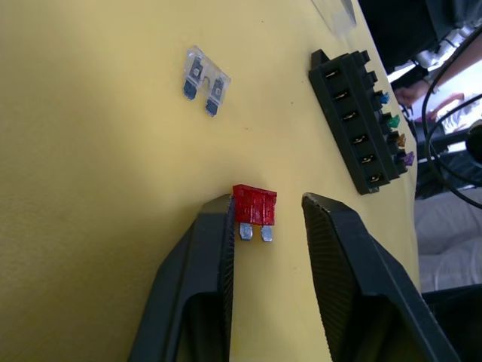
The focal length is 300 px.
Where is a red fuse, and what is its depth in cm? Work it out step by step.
Pixel: (254, 203)
Edges: (251, 237), (255, 188)
Apparent span = √((255 − 251)² + (237 − 188)²) = 49 px
Physical span ≈ 1.8 cm
Depth = focal length × physical span / apparent span = 300 × 1.8 / 49 = 11.0 cm
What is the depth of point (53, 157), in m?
0.066
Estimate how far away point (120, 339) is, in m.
0.067
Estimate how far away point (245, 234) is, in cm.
10.1
